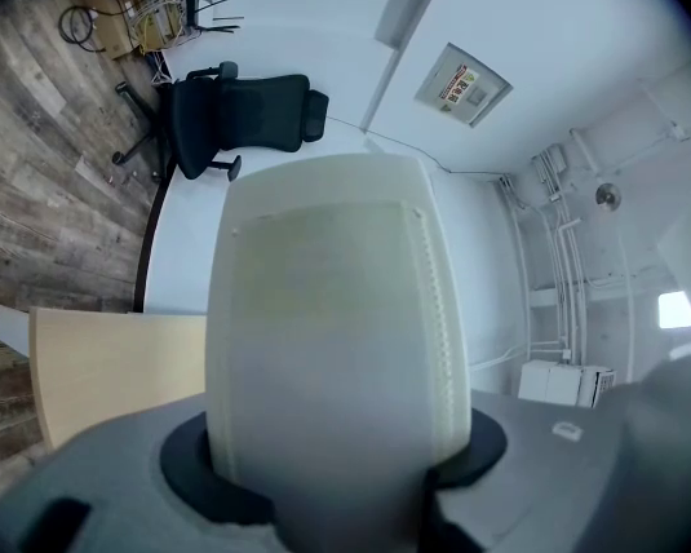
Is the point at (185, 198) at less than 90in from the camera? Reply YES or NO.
YES
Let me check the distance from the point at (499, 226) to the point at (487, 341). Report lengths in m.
1.215m
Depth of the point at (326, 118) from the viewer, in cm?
127.6cm
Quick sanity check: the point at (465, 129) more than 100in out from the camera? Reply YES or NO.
NO
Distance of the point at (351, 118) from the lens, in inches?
50.7in
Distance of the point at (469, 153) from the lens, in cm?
151.1cm
